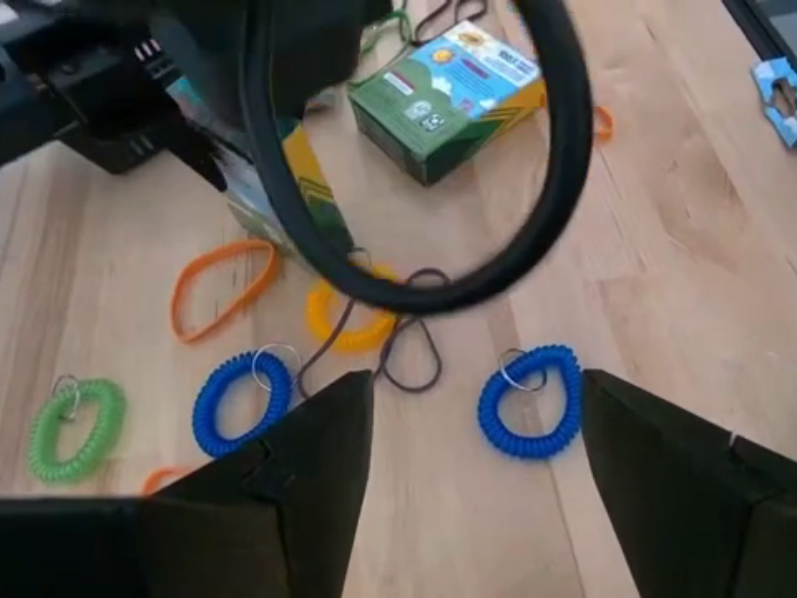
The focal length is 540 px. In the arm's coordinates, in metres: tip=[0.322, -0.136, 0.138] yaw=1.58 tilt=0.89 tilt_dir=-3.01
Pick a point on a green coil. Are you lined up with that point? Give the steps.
Green coil: at (58, 472)
Where the gripper would land if lowered straight down: (504, 517)
Error right in the picture ≈ -0.217 m
Error up in the picture ≈ 0.022 m
Picture right, in the arm's axes = (cos(yaw), sin(yaw)) = (cos(1.58), sin(1.58)) = (-0.009, 1.000)
Picture up, in the arm's axes = (-sin(yaw), cos(yaw)) = (-1.000, -0.009)
Move = error right × picture right + error up × picture up = -0.217 × (-0.009, 1.000) + 0.022 × (-1.000, -0.009) = (-0.020, -0.217) m
New position = tip + move = (0.322, -0.136) + (-0.020, -0.217) = (0.302, -0.353) m
Distance to move = √((-0.020)² + (-0.217)²) = 0.218 m
Lined up (within 0.02 m)? 0.218 ≥ 0.02, so no
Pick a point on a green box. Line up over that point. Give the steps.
Green box: at (450, 97)
Where the gripper would land if lowered straight down: (504, 517)
Error right in the picture ≈ -0.015 m
Error up in the picture ≈ 0.226 m
Picture right, in the arm's axes = (cos(yaw), sin(yaw)) = (cos(1.58), sin(1.58)) = (-0.009, 1.000)
Picture up, in the arm's axes = (-sin(yaw), cos(yaw)) = (-1.000, -0.009)
Move = error right × picture right + error up × picture up = -0.015 × (-0.009, 1.000) + 0.226 × (-1.000, -0.009) = (-0.226, -0.017) m
New position = tip + move = (0.322, -0.136) + (-0.226, -0.017) = (0.096, -0.153) m
Distance to move = √((-0.226)² + (-0.017)²) = 0.227 m
Lined up to begin with (within 0.02 m)? 0.227 ≥ 0.02, so no
